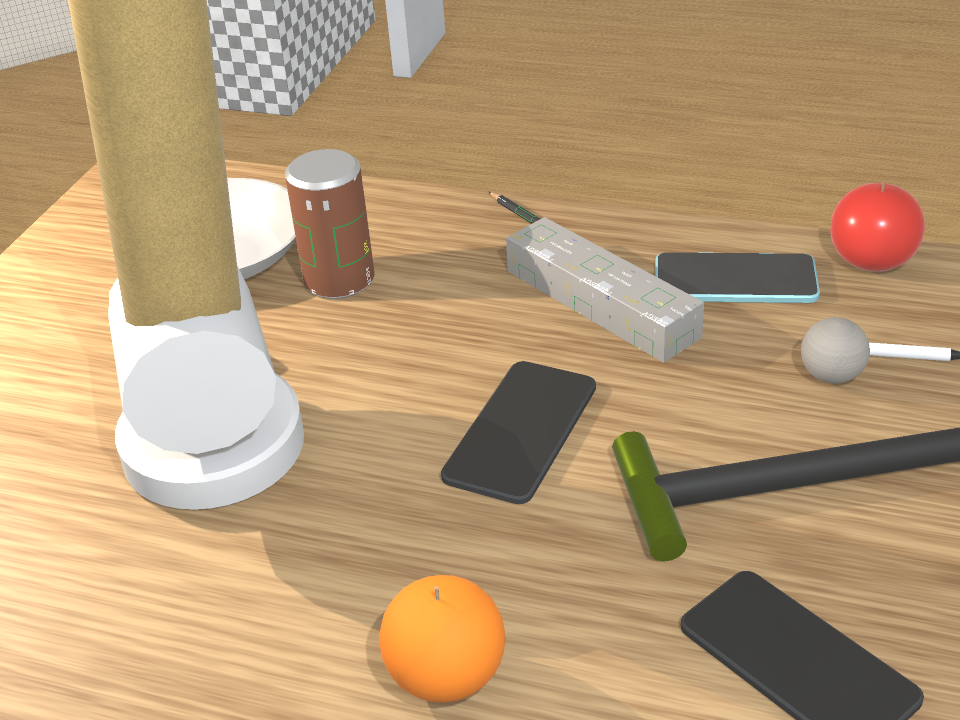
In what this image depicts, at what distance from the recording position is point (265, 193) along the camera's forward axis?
1301 millimetres

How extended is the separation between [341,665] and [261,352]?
0.226m

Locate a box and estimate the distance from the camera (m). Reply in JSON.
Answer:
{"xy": [606, 289], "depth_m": 1.126}

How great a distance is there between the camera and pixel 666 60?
11.220 feet

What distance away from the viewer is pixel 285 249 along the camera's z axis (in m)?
1.214

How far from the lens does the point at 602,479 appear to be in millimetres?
1000

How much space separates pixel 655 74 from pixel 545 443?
249.9 centimetres

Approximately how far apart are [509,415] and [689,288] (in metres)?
0.229

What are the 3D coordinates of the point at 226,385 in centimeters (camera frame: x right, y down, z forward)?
(-18.1, 1.8, 94.8)

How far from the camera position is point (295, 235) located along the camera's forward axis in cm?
118.7

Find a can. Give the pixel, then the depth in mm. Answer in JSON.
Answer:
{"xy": [330, 223], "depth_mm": 1152}

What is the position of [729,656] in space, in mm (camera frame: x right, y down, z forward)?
(161, 191, 853)

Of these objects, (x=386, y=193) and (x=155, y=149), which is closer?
(x=155, y=149)

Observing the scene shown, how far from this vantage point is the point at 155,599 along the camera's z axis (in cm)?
93.2

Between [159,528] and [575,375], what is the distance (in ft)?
1.152

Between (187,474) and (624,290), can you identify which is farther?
(624,290)

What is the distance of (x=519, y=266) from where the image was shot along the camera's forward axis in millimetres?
1204

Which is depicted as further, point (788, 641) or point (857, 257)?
point (857, 257)

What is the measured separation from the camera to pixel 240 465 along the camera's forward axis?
985 millimetres
